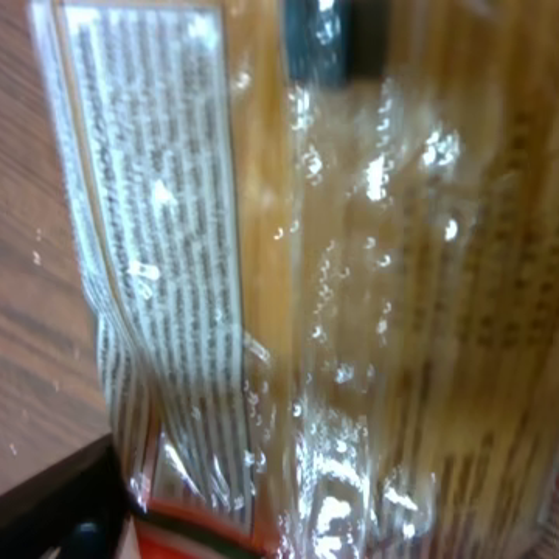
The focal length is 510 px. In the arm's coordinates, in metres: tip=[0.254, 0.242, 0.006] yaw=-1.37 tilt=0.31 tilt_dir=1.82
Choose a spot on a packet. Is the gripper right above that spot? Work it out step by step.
Packet: pixel (385, 264)
Where the gripper would land: (348, 462)
Offset right in the image ≈ 0.010 m
Offset up in the image ≈ 0.048 m
Image right, in the arm's axes = (cos(yaw), sin(yaw)) = (cos(-1.37), sin(-1.37)) = (0.199, -0.980)
Image up, in the arm's axes = (-sin(yaw), cos(yaw)) = (0.980, 0.199)
Move = offset right × image right + offset up × image up = 0.010 × (0.199, -0.980) + 0.048 × (0.980, 0.199) = (0.049, 0.000) m
Goal = tip + move = (0.254, 0.242) + (0.049, 0.000) = (0.303, 0.242) m
Length of the move = √(0.049² + 0.000²) = 0.049 m
Lined up (within 0.02 m)? 0.049 ≥ 0.02, so no
